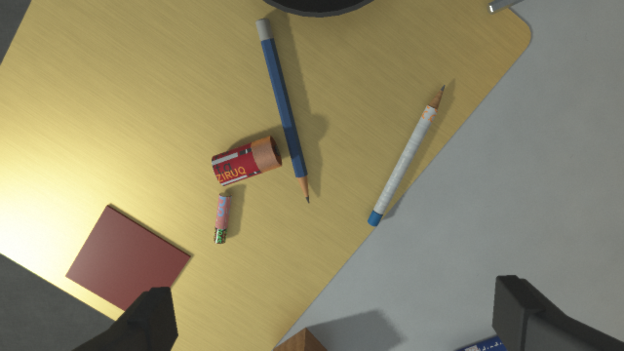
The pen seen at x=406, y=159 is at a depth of 323 mm.
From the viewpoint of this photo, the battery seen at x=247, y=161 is 310 mm away.
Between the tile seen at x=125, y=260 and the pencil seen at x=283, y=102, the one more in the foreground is the pencil.
